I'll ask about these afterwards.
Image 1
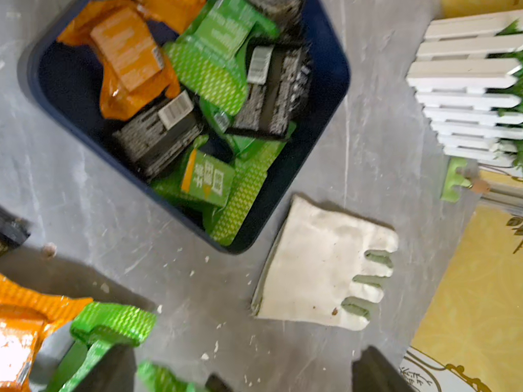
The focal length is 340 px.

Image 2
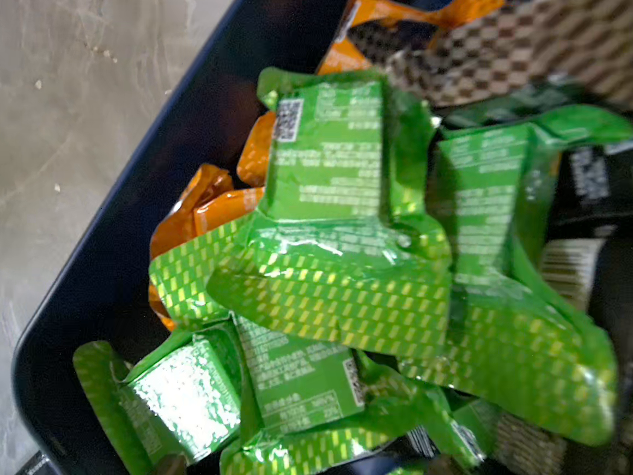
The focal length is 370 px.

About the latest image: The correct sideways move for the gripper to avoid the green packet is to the left.
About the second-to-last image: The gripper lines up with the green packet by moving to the left.
